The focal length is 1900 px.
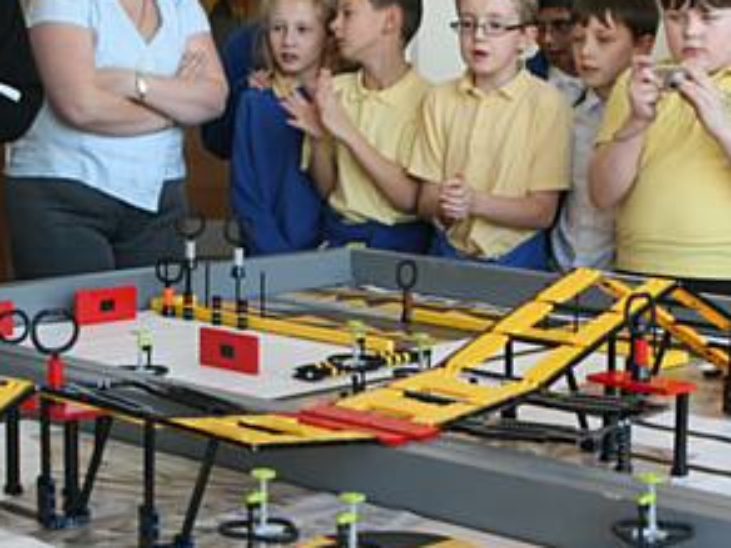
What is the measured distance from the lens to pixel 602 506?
7.30 feet

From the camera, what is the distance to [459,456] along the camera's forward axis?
2.43m

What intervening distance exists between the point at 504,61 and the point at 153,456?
2.46 metres

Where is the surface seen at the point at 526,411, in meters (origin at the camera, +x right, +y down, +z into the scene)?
(0.26, 0.22, 3.02)

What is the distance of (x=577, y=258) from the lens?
4.61 metres

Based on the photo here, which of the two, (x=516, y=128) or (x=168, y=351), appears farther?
(x=516, y=128)

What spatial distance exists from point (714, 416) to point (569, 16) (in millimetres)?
3079

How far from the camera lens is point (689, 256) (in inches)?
162

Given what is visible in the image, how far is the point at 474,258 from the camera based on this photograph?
182 inches

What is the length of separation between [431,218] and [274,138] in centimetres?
51

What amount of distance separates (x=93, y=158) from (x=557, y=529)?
8.16 ft

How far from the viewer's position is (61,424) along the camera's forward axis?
278 centimetres

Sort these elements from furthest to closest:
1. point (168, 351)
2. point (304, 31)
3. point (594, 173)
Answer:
point (304, 31) → point (594, 173) → point (168, 351)

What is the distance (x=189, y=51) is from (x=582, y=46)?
1.02 meters

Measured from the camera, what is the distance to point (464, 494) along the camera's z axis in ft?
7.83

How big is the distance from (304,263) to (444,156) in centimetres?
65

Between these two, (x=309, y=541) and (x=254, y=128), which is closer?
(x=309, y=541)

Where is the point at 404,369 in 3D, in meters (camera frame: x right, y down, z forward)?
(0.07, 0.16, 3.26)

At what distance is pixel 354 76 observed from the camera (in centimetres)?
513

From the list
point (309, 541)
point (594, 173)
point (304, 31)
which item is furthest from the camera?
point (304, 31)

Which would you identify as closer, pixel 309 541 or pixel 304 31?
pixel 309 541

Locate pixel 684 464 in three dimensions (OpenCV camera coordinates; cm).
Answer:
(45, 27, 263)

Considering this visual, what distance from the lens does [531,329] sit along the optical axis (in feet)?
10.1
